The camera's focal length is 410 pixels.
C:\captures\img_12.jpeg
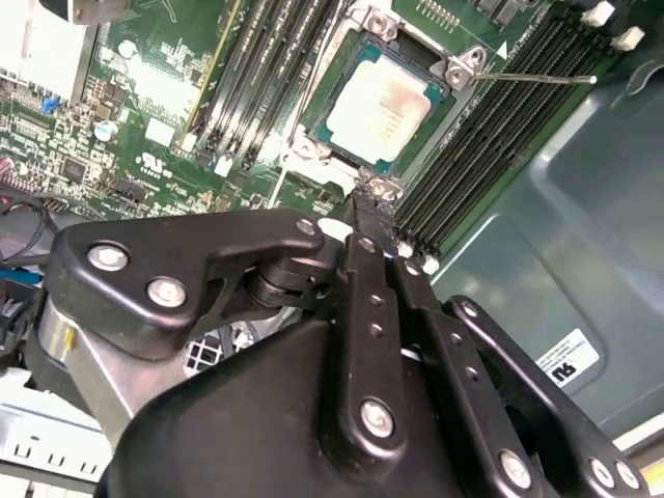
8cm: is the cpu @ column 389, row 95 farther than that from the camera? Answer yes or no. Yes.
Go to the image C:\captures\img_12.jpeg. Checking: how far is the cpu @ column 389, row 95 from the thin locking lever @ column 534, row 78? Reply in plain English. Estimated: 6.7cm.
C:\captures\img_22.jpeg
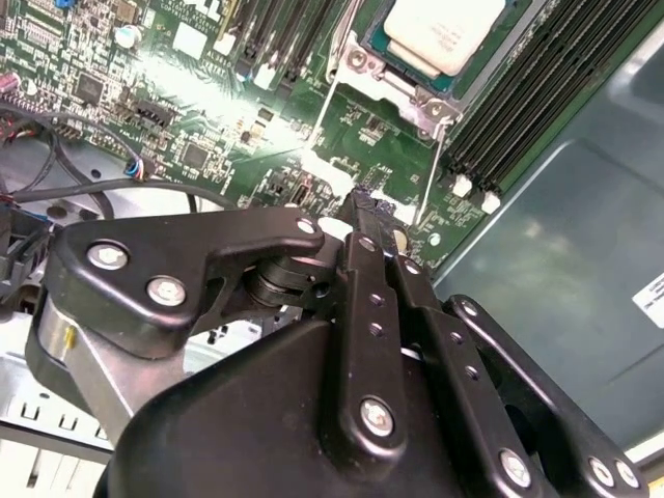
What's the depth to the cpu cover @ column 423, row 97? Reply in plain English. Its depth is about 20.4cm.
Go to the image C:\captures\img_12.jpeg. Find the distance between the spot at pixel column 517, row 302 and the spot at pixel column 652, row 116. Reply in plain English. I get 10.0cm.
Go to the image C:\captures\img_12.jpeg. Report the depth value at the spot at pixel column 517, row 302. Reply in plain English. Estimated at 20.0cm.
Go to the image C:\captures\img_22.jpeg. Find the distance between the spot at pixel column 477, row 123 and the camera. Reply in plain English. It's 21.2cm away.
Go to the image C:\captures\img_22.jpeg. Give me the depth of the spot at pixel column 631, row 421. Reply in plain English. The depth is 12.8cm.
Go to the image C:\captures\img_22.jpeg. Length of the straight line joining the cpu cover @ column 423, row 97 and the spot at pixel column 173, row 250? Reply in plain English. They're about 16.4cm apart.
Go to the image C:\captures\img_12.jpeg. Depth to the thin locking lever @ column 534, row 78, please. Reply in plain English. Roughly 16.2cm from the viewpoint.
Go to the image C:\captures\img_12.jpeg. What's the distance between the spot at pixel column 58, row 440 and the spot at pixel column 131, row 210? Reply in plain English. Close to 14.1cm.
